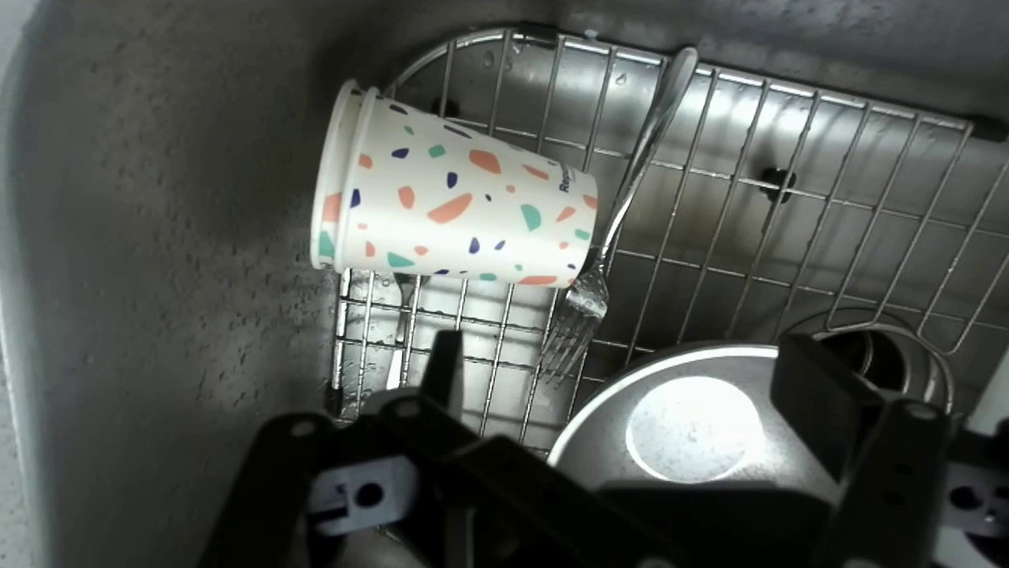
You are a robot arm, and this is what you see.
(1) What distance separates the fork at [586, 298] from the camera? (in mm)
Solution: Depth: 341 millimetres.
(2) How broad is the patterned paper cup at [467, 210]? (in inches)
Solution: Maybe 2.5 inches.
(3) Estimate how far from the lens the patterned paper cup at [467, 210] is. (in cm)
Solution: The patterned paper cup at [467, 210] sits about 24.7 centimetres away.
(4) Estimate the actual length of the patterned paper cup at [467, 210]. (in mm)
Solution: 111 millimetres, roughly.
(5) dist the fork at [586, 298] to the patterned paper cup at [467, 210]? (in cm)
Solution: Looks like 12.0 centimetres.
